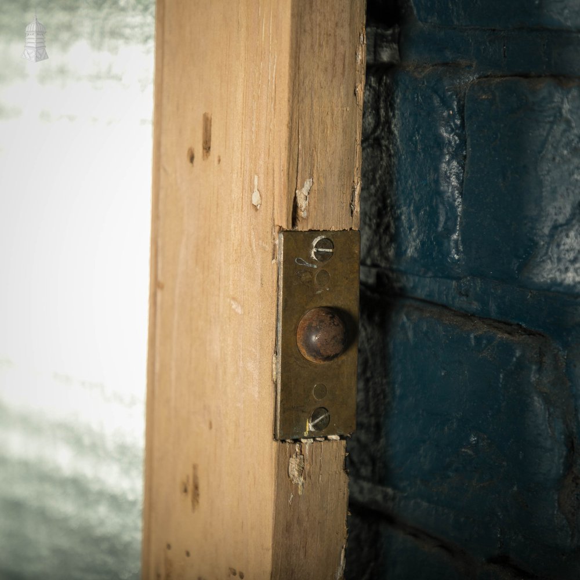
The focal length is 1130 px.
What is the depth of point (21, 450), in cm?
44.2
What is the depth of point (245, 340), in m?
0.36
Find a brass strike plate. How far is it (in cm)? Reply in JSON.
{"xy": [316, 333], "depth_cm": 34.6}
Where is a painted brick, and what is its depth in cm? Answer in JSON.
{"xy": [417, 175], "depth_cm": 41.1}
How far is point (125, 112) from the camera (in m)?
0.42
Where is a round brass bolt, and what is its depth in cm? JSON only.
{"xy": [321, 334], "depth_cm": 34.6}
